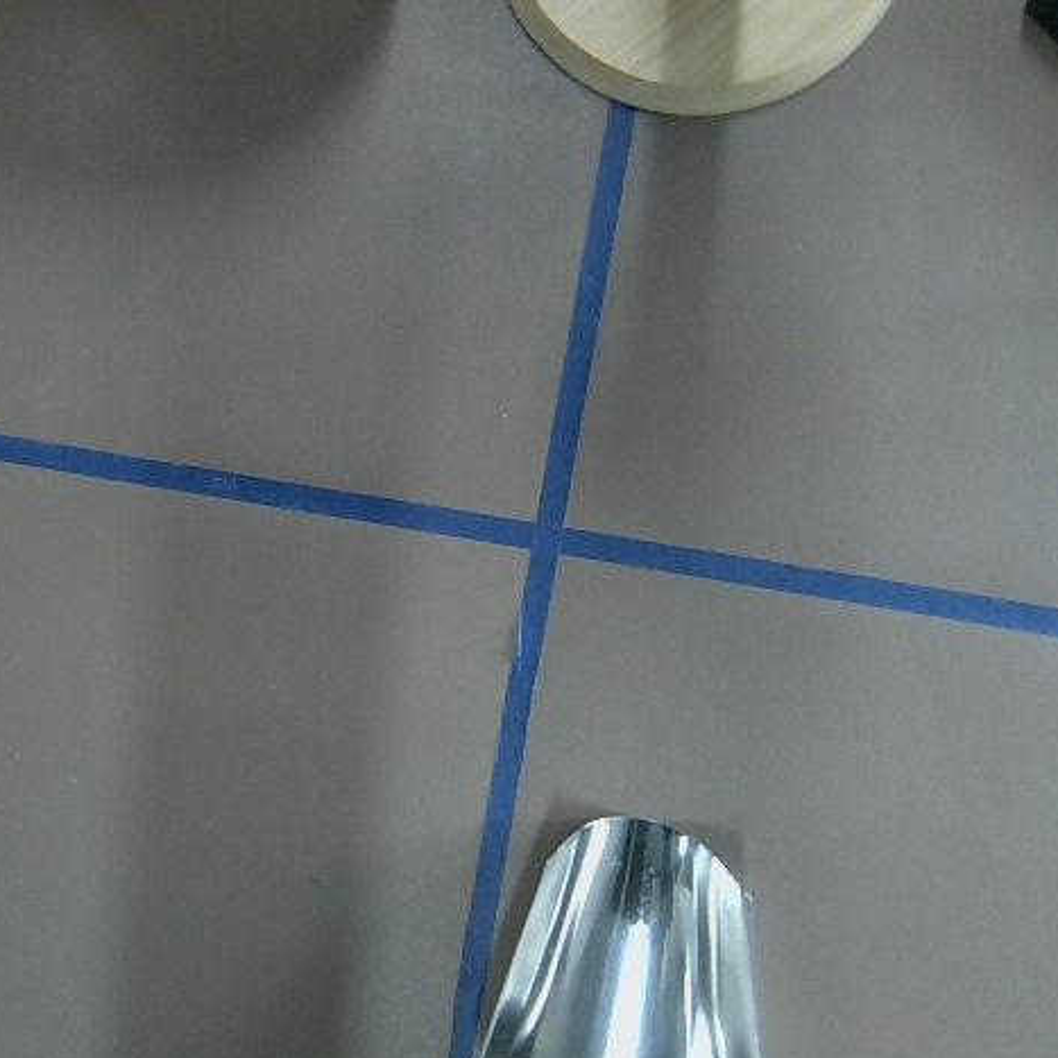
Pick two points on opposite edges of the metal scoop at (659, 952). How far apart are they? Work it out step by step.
Real size ≈ 8.4 cm
Endpoints: (515, 952), (753, 952)
Size in the image = 753 − 515 = 238 px
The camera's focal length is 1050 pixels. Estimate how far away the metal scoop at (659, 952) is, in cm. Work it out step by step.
Distance = focal length × real size / size in the image = 1050 × 8.4 / 238 = 37.1 cm
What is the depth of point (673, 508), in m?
0.384
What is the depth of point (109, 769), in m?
0.395
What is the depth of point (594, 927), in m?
0.368
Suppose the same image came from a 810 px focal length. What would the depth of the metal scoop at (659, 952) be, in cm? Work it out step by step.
Distance = focal length × real size / size in the image = 810 × 8.4 / 238 = 28.6 cm
